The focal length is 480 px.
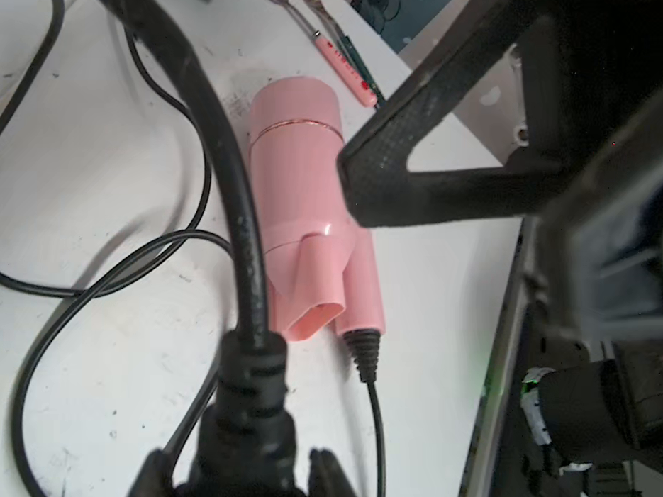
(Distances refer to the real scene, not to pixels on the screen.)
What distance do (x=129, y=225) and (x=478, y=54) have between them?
23.0 centimetres

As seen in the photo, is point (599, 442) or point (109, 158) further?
point (599, 442)

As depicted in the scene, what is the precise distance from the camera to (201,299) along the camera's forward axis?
0.948ft

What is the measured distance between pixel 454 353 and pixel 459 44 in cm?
33.6

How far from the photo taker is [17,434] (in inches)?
7.96

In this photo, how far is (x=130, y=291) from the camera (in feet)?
0.857

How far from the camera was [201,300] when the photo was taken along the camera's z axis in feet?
0.945

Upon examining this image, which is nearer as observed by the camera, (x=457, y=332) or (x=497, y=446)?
(x=497, y=446)

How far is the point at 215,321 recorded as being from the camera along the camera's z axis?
28.9cm

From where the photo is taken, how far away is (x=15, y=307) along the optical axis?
22.1 cm

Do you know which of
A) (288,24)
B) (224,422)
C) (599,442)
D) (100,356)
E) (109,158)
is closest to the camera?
(224,422)

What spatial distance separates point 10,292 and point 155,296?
7.8 cm

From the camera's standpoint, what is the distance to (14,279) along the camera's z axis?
8.66 inches

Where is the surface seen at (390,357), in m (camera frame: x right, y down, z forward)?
(0.038, 0.072, 0.368)

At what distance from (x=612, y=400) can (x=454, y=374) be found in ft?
0.321

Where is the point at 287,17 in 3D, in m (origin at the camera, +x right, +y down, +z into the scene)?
(-0.045, -0.213, 0.453)

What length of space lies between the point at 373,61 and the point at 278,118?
23.6cm

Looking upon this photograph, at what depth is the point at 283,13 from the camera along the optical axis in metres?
0.452

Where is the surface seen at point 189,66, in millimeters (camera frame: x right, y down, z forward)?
(-23, -27, 72)

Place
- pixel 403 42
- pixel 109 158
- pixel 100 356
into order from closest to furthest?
pixel 100 356, pixel 109 158, pixel 403 42

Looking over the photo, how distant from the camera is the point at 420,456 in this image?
0.353m

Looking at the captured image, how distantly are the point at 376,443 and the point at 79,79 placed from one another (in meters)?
0.290

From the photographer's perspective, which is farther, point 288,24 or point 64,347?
point 288,24
